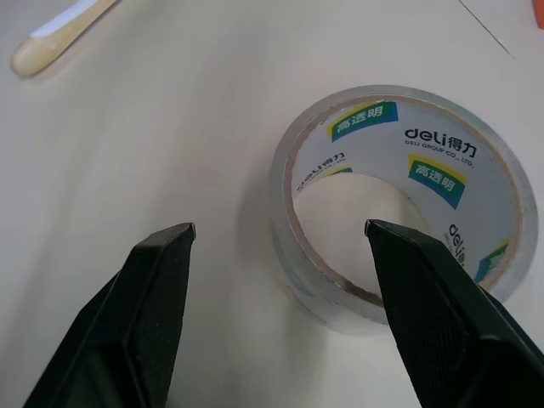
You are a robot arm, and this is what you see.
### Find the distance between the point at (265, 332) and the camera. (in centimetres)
about 13.1 cm

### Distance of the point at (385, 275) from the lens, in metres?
about 0.090 m

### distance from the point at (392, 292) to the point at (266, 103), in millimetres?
about 127 mm

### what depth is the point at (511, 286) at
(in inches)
about 3.9 in

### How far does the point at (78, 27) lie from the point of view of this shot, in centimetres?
about 19.2 cm

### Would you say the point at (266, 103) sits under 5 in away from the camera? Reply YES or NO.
NO

